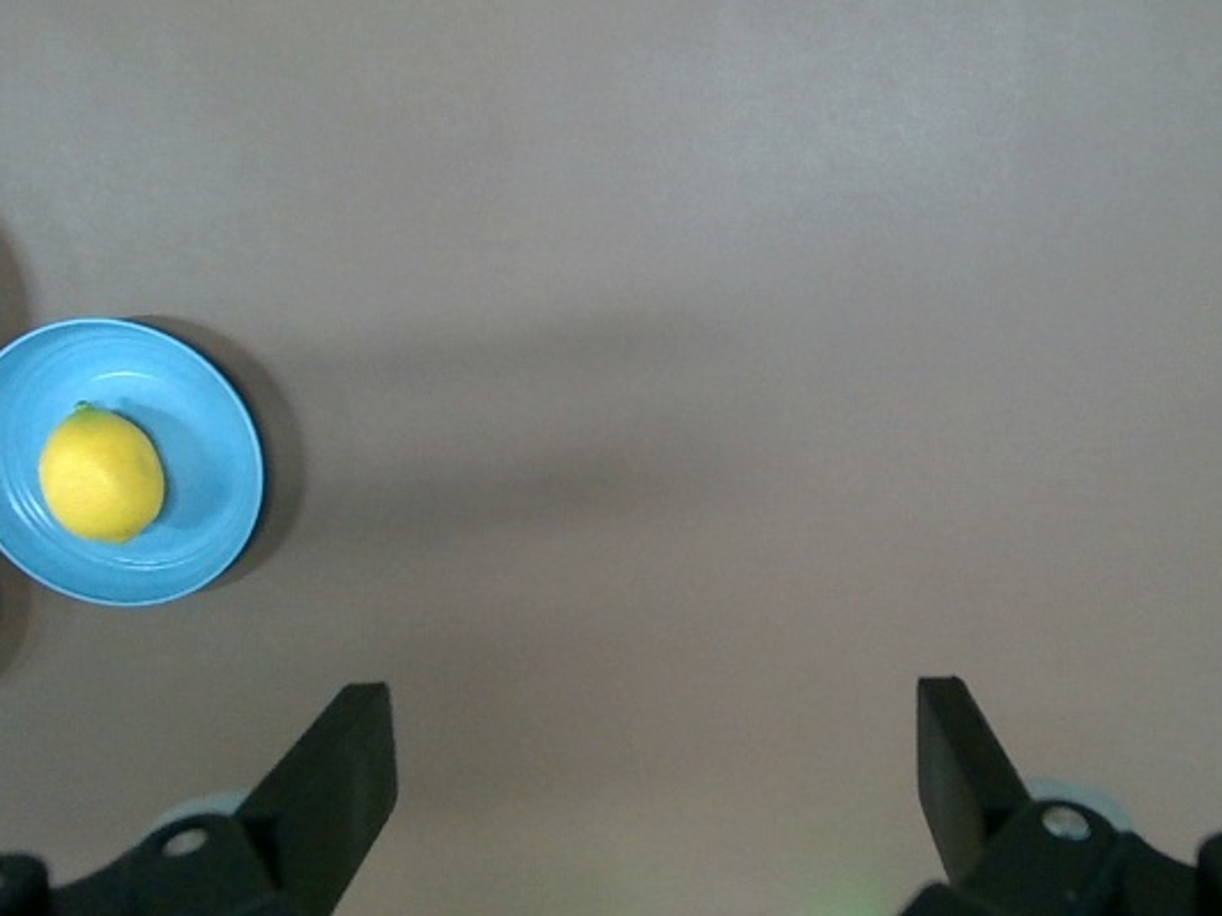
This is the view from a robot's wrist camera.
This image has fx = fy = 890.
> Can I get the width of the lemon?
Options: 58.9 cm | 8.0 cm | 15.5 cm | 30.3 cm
8.0 cm
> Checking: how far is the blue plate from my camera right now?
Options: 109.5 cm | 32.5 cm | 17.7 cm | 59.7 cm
59.7 cm
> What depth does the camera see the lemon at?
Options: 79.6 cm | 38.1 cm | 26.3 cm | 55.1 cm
55.1 cm
